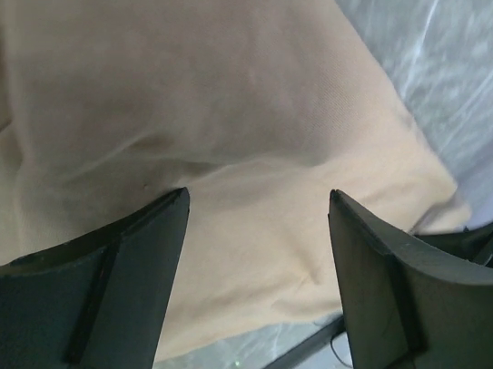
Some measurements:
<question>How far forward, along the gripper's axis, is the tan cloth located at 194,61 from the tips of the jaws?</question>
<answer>13 millimetres</answer>
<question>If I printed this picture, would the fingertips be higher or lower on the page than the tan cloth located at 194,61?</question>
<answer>Lower</answer>
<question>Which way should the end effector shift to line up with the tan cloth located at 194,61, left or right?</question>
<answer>Left</answer>
